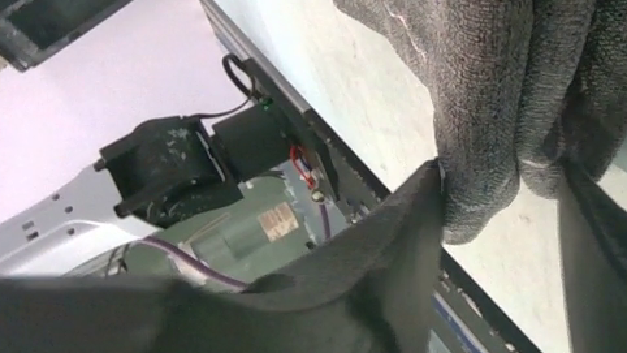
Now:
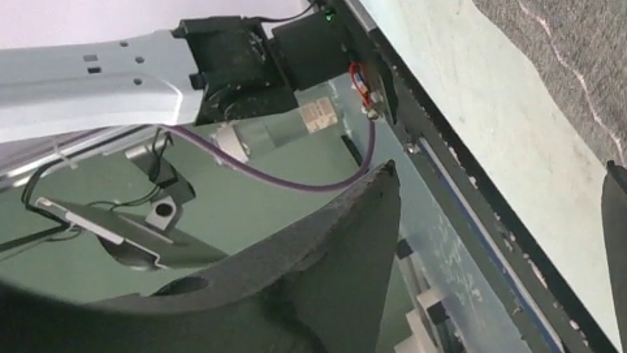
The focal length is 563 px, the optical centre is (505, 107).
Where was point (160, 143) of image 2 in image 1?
[114, 271]
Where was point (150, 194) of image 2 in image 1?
hidden
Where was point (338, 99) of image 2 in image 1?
[296, 200]
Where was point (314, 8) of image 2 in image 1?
[252, 101]
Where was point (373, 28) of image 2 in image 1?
[307, 108]
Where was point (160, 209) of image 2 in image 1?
hidden
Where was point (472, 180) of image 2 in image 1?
hidden
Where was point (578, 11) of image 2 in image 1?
[414, 2]
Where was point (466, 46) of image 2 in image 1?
[367, 85]
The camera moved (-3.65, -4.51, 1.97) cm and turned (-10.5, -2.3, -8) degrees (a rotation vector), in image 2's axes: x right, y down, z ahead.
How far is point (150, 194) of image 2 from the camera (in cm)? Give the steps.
Same point in image 1: hidden, so can't triangulate
Depth: about 90.5 cm
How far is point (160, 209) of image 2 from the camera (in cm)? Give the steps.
Same point in image 1: hidden, so can't triangulate
Depth: about 94.0 cm
